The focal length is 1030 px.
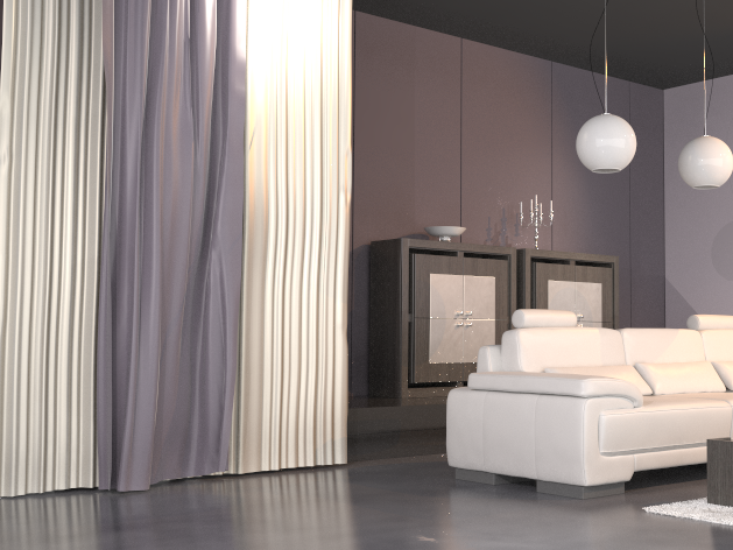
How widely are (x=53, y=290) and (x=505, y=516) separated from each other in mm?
2267

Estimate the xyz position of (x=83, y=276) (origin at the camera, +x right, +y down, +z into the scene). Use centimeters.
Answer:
(-130, 1, 488)

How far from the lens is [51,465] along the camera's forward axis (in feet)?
15.5

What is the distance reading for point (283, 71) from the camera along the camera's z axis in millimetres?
5531

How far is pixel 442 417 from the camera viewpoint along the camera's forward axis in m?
6.29

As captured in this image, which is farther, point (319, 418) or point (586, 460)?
point (319, 418)

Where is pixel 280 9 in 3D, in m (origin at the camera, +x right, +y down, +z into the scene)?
(-0.46, -1.41, 5.56)

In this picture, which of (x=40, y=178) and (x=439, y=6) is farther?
(x=439, y=6)

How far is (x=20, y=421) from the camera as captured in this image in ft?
15.3

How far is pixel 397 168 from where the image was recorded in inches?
294

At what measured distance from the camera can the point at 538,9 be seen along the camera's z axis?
7149mm

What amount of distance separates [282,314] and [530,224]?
3.34 m

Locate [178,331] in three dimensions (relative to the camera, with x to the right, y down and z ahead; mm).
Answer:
(-884, 268, 4981)

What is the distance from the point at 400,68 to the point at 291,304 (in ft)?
8.73

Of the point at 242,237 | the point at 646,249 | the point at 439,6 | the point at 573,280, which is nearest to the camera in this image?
the point at 242,237

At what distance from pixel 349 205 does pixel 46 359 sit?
1855mm

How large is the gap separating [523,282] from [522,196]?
0.89m

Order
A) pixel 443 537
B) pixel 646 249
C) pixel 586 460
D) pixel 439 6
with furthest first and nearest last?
pixel 646 249 → pixel 439 6 → pixel 586 460 → pixel 443 537

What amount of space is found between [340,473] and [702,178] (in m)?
2.54

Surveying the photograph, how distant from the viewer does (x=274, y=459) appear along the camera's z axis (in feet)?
17.7

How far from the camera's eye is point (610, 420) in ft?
14.8

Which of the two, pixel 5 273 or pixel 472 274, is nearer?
pixel 5 273

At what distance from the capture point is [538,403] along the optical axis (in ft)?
15.3
